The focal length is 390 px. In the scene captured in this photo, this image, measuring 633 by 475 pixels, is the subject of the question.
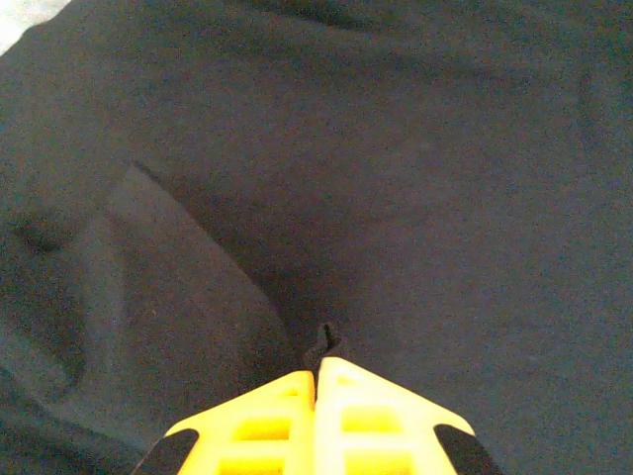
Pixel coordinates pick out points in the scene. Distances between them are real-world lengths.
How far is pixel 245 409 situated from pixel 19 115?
20.5 centimetres

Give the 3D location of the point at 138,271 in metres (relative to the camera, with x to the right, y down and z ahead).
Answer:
(-0.085, 0.016, 0.191)

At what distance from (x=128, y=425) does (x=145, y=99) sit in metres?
0.159

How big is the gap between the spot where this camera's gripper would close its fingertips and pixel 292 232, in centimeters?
11.1

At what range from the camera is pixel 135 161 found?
0.195 metres

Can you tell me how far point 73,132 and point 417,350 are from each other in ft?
0.683

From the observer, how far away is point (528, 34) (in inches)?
7.41

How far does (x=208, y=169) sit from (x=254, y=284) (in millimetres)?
63

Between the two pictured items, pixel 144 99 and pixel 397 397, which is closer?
pixel 397 397

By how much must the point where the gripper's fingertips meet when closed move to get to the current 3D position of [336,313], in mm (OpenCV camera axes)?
(12, 4, 106)

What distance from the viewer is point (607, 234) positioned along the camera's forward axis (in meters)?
0.196

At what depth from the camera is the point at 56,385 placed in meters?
0.185

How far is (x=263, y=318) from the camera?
0.197 m

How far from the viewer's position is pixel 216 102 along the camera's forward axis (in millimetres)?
193

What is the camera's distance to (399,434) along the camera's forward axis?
6.4cm

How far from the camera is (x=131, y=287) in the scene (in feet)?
0.623

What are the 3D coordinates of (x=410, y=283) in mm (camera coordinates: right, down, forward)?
(51, 23, 199)

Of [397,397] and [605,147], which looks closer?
[397,397]

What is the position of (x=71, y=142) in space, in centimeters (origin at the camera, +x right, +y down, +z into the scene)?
(-12.1, -4.9, 19.5)

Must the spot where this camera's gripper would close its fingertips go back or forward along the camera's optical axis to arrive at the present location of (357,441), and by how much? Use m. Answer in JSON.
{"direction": "back", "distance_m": 0.034}

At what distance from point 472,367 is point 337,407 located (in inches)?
6.22

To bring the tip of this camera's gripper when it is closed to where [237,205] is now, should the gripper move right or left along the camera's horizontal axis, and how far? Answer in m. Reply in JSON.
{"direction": "left", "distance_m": 0.038}

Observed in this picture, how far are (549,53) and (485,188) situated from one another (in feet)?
0.236

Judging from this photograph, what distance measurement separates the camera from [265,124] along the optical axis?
19.3 centimetres

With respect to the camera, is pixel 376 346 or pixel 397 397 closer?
pixel 397 397
